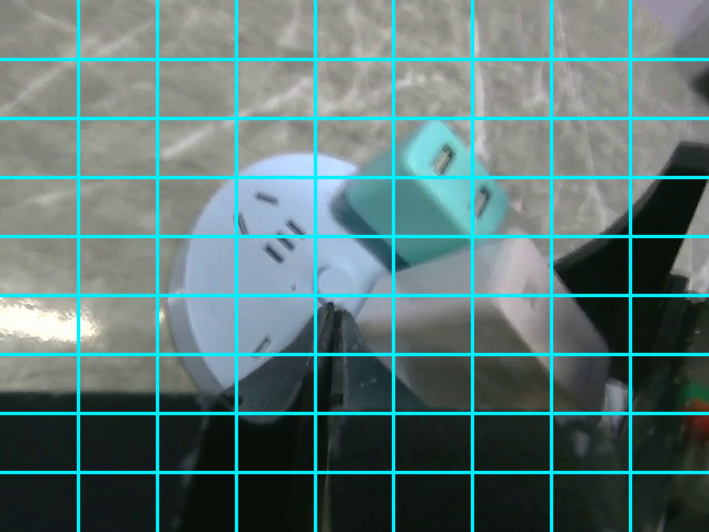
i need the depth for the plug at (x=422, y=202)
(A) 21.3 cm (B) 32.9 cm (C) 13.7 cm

(C)

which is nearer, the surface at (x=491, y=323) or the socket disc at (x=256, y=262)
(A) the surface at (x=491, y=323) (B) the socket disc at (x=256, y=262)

(A)

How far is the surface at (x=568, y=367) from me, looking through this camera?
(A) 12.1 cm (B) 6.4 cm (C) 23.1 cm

(A)

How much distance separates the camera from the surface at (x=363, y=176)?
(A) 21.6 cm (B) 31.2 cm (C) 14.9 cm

(C)

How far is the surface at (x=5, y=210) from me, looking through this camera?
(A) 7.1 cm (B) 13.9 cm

(B)

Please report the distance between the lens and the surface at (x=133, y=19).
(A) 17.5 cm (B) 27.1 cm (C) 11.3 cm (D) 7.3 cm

(A)

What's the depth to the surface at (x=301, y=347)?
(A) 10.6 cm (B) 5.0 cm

(A)

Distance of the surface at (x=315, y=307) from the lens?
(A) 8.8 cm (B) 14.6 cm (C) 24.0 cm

(B)

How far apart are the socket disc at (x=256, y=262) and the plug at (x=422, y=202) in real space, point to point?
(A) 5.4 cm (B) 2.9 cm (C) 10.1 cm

(A)

